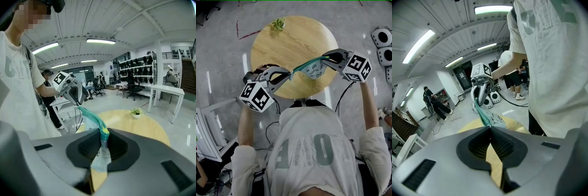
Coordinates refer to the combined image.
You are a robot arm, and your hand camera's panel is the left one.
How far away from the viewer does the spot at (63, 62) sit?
It's roughly 153.2 in from the lens.
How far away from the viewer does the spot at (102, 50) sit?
It's roughly 128.8 in from the lens.
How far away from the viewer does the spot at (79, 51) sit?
It's roughly 118.2 in from the lens.
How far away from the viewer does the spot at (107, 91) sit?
It's roughly 173.1 in from the lens.
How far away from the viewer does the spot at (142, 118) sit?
It's roughly 14.2 in from the lens.
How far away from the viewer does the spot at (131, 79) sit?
It's roughly 92.8 in from the lens.
